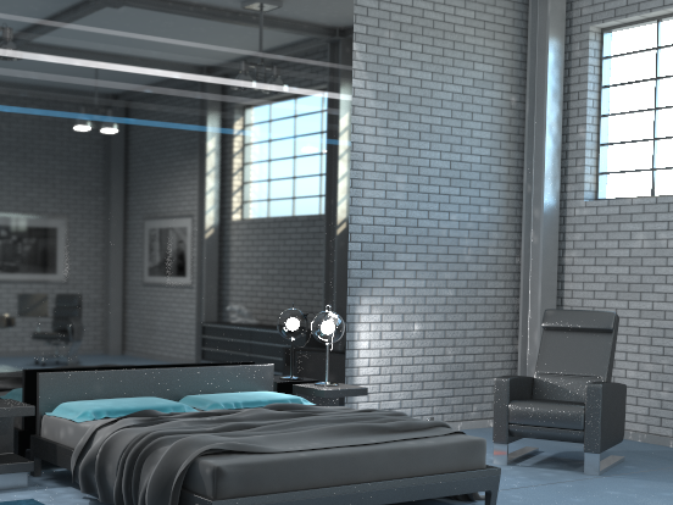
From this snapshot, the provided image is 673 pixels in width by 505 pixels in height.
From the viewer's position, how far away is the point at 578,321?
824 cm

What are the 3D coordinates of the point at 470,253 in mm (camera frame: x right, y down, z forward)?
(1145, 11, 9501)

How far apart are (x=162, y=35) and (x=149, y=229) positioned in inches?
52.8

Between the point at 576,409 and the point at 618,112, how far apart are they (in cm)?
319

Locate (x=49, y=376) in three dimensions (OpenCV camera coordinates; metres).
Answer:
(-1.85, 0.79, 6.81)

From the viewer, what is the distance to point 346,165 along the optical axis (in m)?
8.48

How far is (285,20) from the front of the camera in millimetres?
8132

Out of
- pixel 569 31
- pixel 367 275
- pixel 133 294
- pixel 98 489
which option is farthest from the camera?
pixel 569 31

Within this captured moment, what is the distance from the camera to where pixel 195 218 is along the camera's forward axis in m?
7.65

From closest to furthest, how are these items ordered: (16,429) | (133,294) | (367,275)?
(16,429), (133,294), (367,275)

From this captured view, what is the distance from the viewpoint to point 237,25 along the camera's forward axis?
787 cm

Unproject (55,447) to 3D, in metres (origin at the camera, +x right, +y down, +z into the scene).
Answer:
(-1.72, 1.19, 6.44)

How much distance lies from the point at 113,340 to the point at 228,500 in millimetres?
2502

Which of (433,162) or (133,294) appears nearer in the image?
(133,294)

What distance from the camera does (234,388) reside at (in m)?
7.67

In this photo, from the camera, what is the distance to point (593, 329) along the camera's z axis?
8.19m

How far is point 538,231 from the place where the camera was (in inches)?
383

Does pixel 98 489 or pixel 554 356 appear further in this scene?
pixel 554 356

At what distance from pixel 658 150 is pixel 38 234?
522 cm

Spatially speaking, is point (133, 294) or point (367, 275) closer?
point (133, 294)

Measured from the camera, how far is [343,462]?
553 centimetres

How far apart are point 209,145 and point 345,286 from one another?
161 centimetres

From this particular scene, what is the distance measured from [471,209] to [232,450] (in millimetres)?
4611
